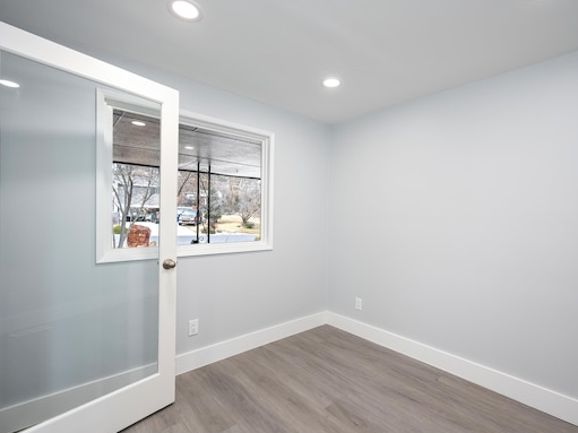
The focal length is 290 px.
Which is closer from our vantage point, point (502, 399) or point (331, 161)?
point (502, 399)

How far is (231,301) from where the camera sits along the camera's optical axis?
2.77m

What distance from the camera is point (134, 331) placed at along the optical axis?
2019 millimetres

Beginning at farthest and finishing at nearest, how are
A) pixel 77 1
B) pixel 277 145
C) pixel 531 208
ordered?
pixel 277 145, pixel 531 208, pixel 77 1

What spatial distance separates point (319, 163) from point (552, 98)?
2.13 metres

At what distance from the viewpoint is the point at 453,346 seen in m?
2.38

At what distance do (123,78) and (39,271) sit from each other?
1196 mm

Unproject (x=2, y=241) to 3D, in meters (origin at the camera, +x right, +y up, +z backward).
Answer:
(-1.35, -0.12, -1.50)

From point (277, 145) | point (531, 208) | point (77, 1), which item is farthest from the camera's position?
point (277, 145)

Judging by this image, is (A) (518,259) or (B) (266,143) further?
(B) (266,143)

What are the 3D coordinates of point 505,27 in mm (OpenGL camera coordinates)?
(1234, 1074, -1593)

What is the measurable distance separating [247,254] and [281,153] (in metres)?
1.11

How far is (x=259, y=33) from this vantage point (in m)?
1.81

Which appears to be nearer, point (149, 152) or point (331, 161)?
point (149, 152)

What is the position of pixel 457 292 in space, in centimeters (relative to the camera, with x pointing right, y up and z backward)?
(143, -64, -236)

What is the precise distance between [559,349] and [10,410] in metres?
3.19

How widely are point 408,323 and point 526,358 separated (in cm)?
92

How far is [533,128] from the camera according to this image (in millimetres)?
1967

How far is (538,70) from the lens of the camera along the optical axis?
1939mm

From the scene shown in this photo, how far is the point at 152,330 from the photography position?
2.01m

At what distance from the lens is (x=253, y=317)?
2922mm

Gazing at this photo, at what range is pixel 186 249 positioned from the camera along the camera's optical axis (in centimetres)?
253

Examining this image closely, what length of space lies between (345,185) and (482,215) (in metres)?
1.47
